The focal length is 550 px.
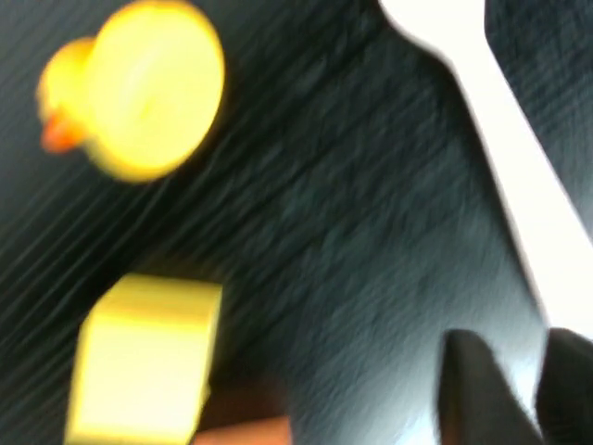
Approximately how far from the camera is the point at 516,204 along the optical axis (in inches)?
7.50

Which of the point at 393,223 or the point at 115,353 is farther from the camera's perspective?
the point at 393,223

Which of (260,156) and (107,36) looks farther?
(260,156)

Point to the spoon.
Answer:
[519,185]

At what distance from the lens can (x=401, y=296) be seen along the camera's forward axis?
7.66 inches

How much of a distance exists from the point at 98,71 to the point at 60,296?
8.0 centimetres

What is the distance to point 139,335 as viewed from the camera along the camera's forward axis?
0.547 ft

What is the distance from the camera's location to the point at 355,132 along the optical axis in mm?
187

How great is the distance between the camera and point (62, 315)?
0.635 feet

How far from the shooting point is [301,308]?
0.638 feet

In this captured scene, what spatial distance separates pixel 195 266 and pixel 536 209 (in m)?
0.118

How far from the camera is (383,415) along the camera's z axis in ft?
0.658

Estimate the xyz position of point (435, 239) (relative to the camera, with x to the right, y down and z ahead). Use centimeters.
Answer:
(4.8, 0.5, 19.2)

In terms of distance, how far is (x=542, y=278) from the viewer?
19.5 centimetres

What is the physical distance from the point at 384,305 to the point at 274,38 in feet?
0.321

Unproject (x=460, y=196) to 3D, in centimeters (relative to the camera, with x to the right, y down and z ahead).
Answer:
(5.6, -1.0, 19.0)

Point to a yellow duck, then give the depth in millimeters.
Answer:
(140, 88), 160 millimeters

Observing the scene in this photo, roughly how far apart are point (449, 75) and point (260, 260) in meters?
0.088
